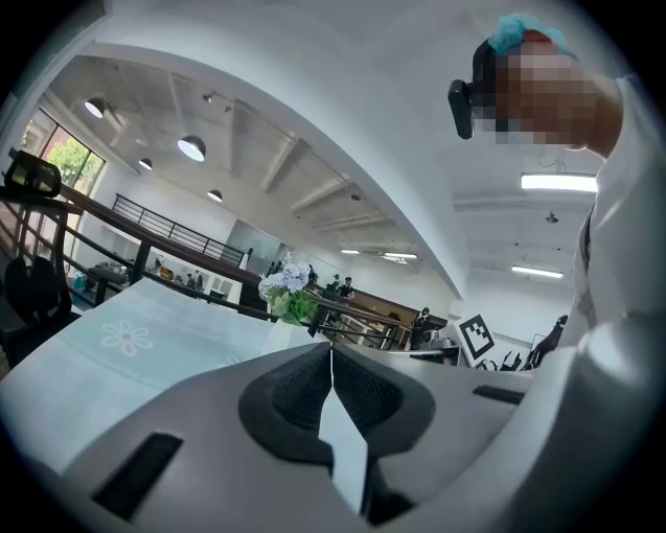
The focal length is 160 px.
Q: Compute the depth of pixel [193, 202] in camera coordinates. [meters]
A: It's about 4.10 m away.
Q: Depth estimate for pixel [309, 221], please. [meters]
A: It's about 5.76 m away.
Q: Pixel [211, 285] — depth, in meters?
A: Roughly 4.54 m.
Q: Let me know the depth of pixel [367, 262]. [meters]
A: I'd say 5.82 m.
Q: Report the point-to-point distance between pixel [367, 262] and pixel [319, 209]. [meters]
A: Estimated: 2.59 m.
